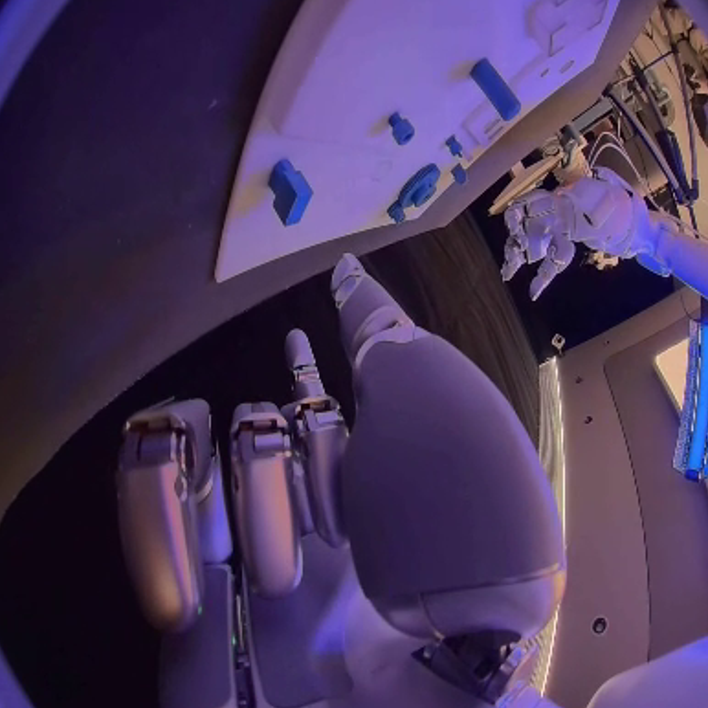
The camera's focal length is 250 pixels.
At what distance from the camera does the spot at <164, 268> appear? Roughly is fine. Approximately 13 centimeters
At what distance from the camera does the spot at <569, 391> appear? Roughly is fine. Approximately 196 centimeters
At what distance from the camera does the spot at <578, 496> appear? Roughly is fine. Approximately 116 centimeters
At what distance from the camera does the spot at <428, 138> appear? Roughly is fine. Approximately 20 centimeters
